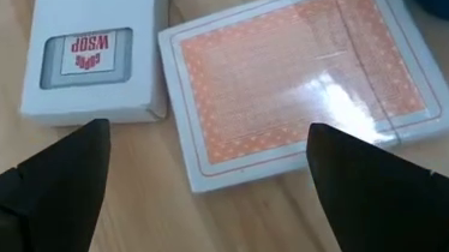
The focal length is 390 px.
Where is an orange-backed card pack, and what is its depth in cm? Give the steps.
Location: (312, 55)
Opposite edges: (175, 113), (424, 42)
Size in pixels = √((424 - 175)² + (113 - 42)²) = 259 px
Physical size ≈ 9.0 cm
Depth = focal length · physical size / size in pixels = 390 · 9.0 / 259 = 13.6 cm
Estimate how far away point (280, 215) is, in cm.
14.4
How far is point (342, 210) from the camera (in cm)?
8.8
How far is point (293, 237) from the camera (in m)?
0.14
